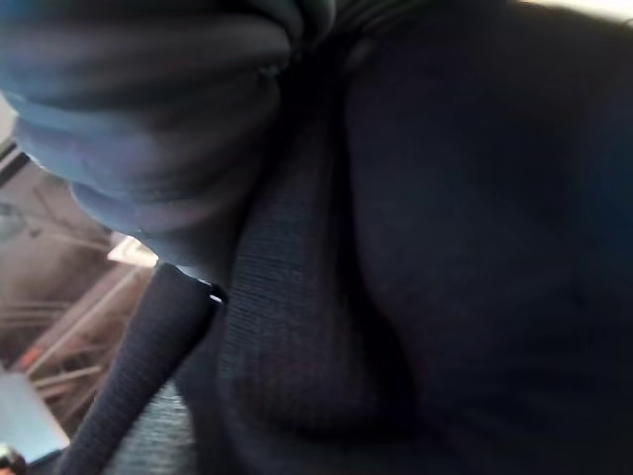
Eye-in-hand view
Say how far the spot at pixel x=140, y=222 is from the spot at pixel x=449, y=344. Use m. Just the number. 0.067
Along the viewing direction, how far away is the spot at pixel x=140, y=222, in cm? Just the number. 6.5
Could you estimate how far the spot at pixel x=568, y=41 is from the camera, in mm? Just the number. 65
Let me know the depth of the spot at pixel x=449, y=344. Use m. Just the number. 0.061
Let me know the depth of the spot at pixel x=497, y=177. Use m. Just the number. 0.063
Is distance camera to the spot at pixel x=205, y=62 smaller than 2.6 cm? no
